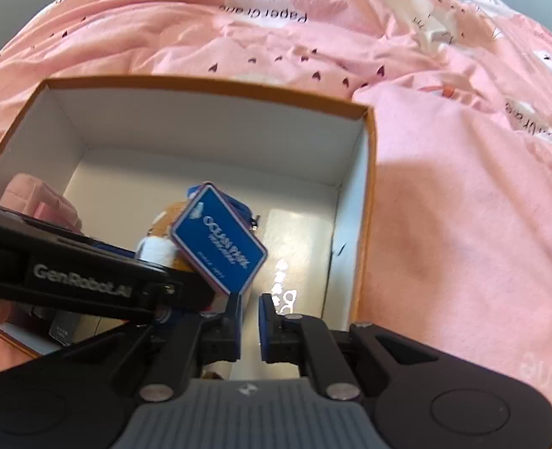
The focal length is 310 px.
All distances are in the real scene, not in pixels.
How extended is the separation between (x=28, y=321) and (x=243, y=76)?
0.315 m

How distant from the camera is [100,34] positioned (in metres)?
0.328

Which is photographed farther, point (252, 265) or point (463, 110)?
point (463, 110)

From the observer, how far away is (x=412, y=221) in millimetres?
214

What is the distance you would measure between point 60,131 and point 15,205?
0.367 feet

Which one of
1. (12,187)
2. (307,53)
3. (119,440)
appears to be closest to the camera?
(119,440)

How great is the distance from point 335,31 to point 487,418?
1.724 ft

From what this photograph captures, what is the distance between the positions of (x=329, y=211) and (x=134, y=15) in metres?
0.394

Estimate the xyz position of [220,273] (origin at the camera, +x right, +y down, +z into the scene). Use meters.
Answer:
(-0.030, 0.027, 0.170)

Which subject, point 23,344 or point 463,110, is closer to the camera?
point 23,344

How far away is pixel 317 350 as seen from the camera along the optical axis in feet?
0.244

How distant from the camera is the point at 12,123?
0.648 ft

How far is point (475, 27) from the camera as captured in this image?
50.4cm

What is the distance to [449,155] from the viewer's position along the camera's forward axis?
0.222 m

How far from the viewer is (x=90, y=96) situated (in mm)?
240

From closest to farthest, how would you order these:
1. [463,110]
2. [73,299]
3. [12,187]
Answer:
[73,299] < [12,187] < [463,110]

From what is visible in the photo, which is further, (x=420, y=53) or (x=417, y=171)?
(x=420, y=53)

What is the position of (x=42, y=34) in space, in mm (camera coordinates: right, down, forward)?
(-424, -359, 391)

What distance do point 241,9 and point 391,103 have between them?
1.344 ft

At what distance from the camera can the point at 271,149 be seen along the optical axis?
275mm

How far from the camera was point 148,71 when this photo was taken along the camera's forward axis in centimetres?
33.2

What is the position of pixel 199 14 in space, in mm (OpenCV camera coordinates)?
(-124, -363, 451)

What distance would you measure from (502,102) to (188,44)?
1.526 feet
